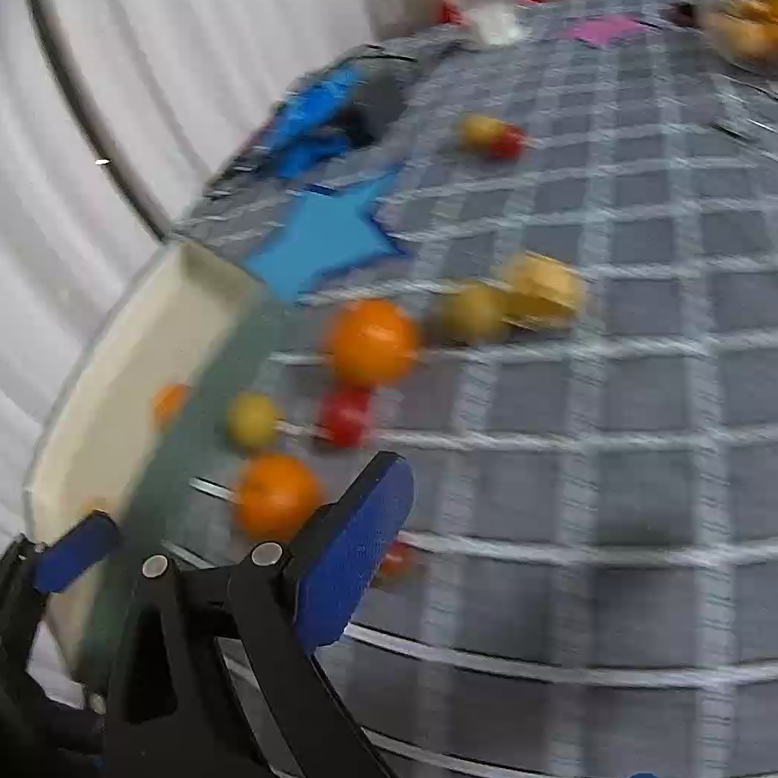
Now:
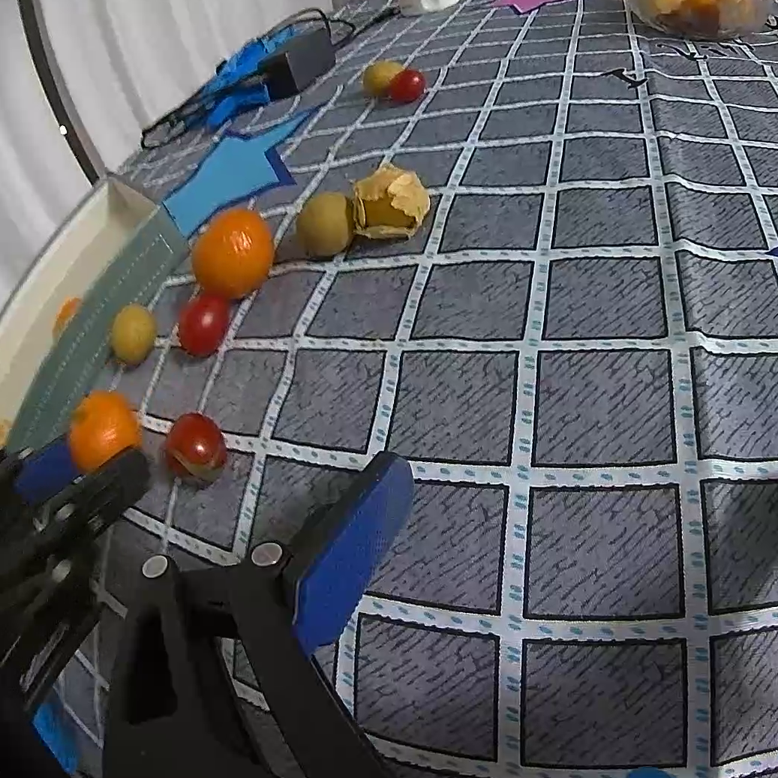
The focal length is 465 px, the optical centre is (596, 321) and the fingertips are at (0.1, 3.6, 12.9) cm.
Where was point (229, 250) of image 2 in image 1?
[368, 340]
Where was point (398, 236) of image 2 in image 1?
[555, 327]
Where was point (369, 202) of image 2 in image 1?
[524, 295]
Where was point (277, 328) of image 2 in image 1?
[441, 424]
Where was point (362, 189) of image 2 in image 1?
[512, 281]
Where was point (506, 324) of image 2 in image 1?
[686, 418]
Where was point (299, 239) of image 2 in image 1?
[439, 324]
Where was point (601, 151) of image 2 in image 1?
[724, 221]
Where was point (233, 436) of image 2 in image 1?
[409, 533]
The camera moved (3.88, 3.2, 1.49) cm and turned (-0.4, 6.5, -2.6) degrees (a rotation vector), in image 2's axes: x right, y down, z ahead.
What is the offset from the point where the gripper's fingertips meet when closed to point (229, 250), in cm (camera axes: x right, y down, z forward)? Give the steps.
Match in image 1: (368, 340)
Lens distortion: too large to triangulate
Estimated depth ≈ 13.9 cm
Right of the camera ≈ -14.4 cm
Down from the camera ≈ -2.8 cm
From the fingertips = (right, down, depth) - fingertips = (-14.4, -2.8, 13.9) - (0.1, 3.6, 12.9) = (-14.5, -6.4, 1.0) cm
Is that point where the fingertips would close? no
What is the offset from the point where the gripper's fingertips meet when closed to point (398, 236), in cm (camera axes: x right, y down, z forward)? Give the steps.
Match in image 1: (555, 327)
Lens distortion: too large to triangulate
Estimated depth ≈ 17.0 cm
Right of the camera ≈ -7.8 cm
Down from the camera ≈ -3.4 cm
From the fingertips = (right, down, depth) - fingertips = (-7.8, -3.4, 17.0) - (0.1, 3.6, 12.9) = (-7.9, -7.0, 4.1) cm
Is that point where the fingertips would close? no
